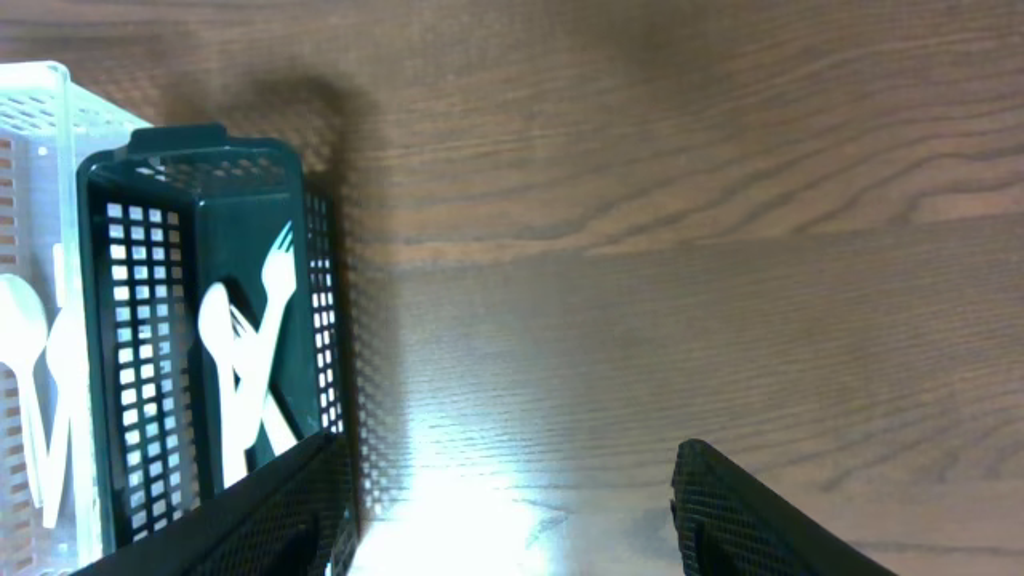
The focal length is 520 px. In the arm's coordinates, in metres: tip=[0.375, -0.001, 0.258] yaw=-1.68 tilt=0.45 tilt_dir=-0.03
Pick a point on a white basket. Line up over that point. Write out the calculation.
White basket: pixel (61, 125)
Spot straight below the gripper: (522, 342)
Gap right in the image ≈ -0.255 m
Gap up in the image ≈ 0.124 m
Image right, in the arm's axes = (cos(yaw), sin(yaw)) = (cos(-1.68), sin(-1.68)) = (-0.109, -0.994)
Image up, in the arm's axes = (-sin(yaw), cos(yaw)) = (0.994, -0.109)
Move = gap right · image right + gap up · image up = -0.255 · (-0.109, -0.994) + 0.124 · (0.994, -0.109) = (0.151, 0.240) m
Goal = tip + move = (0.375, -0.001) + (0.151, 0.240) = (0.526, 0.239) m
Distance to move = √(0.151² + 0.240²) = 0.284 m
Lined up before moving (within 0.02 m)? 0.284 ≥ 0.02, so no
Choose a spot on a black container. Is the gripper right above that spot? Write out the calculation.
Black container: pixel (194, 194)
Spot straight below the gripper: (522, 342)
Gap right in the image ≈ -0.224 m
Gap up in the image ≈ 0.099 m
Image right, in the arm's axes = (cos(yaw), sin(yaw)) = (cos(-1.68), sin(-1.68)) = (-0.109, -0.994)
Image up, in the arm's axes = (-sin(yaw), cos(yaw)) = (0.994, -0.109)
Move = gap right · image right + gap up · image up = -0.224 · (-0.109, -0.994) + 0.099 · (0.994, -0.109) = (0.123, 0.212) m
Goal = tip + move = (0.375, -0.001) + (0.123, 0.212) = (0.498, 0.211) m
Distance to move = √(0.123² + 0.212²) = 0.245 m
Lined up (within 0.02 m)? 0.245 ≥ 0.02, so no
